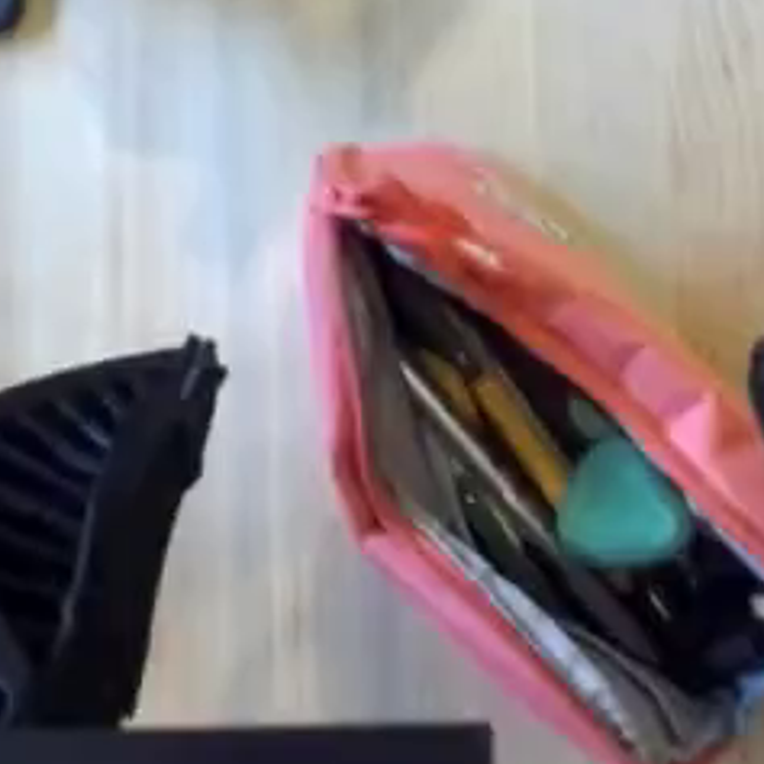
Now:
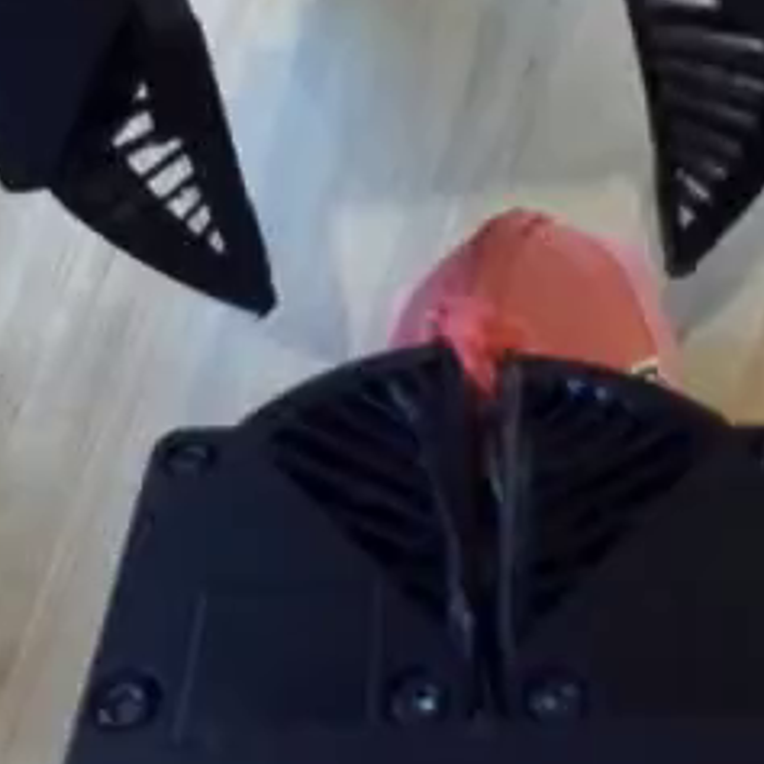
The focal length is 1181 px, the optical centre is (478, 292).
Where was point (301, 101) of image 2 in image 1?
[230, 91]
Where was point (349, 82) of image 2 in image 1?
[263, 60]
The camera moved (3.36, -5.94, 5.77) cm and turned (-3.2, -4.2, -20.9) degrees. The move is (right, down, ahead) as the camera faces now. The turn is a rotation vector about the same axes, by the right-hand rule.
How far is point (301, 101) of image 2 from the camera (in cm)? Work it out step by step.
Match in image 1: (230, 91)
Lens distortion: small
Corrected for the turn = (230, 91) rotated by (3.2, 4.2, 20.9) degrees = (414, -34)
Parallax in y = -34 - 101 = -135 px
Pixels from centre = -34 - 292 = -326 px
Depth = (focal length * move down - pixels from centre * move ahead) / parallax = (1181 * (-5.94) - (-326) * 5.77) / (-135) = (-7015.14 - (-1881.02)) / (-135) = -5134.12 / (-135) = 38.0 cm
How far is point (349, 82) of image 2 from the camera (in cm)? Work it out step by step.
Match in image 1: (263, 60)
Lens distortion: small
Corrected for the turn = (263, 60) rotated by (3.2, 4.2, 20.9) degrees = (456, -52)
Parallax in y = -52 - 82 = -134 px
Pixels from centre = -52 - 292 = -344 px
Depth = (focal length * move down - pixels from centre * move ahead) / parallax = (1181 * (-5.94) - (-344) * 5.77) / (-134) = (-7015.14 - (-1984.88)) / (-134) = -5030.26 / (-134) = 37.5 cm
